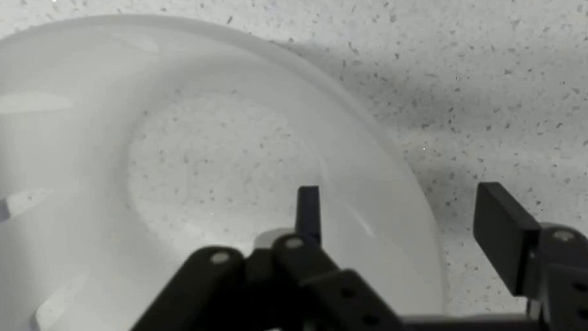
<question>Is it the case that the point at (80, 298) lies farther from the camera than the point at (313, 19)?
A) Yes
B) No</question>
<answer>A) Yes</answer>
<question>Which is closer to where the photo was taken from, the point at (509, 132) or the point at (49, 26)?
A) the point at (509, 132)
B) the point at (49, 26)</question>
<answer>B) the point at (49, 26)</answer>
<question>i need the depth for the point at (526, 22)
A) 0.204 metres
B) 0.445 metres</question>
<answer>A) 0.204 metres</answer>
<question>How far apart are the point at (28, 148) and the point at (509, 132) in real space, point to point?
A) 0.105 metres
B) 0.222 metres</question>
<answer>B) 0.222 metres</answer>
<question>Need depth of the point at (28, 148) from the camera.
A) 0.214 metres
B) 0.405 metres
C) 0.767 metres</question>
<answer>A) 0.214 metres</answer>
